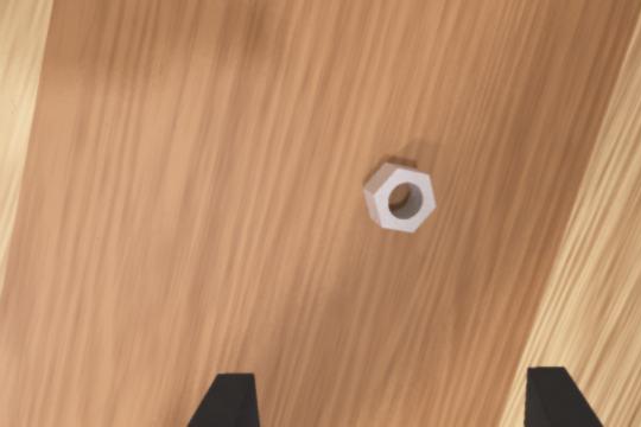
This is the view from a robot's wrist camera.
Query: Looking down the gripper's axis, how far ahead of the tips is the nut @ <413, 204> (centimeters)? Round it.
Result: roughly 25cm
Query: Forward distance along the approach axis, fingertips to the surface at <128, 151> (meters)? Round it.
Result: roughly 0.20m
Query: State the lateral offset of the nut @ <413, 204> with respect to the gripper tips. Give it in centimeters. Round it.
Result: 2cm right
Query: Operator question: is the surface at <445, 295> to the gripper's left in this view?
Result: no
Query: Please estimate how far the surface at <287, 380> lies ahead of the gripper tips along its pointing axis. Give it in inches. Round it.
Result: roughly 9in
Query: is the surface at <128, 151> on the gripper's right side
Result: no
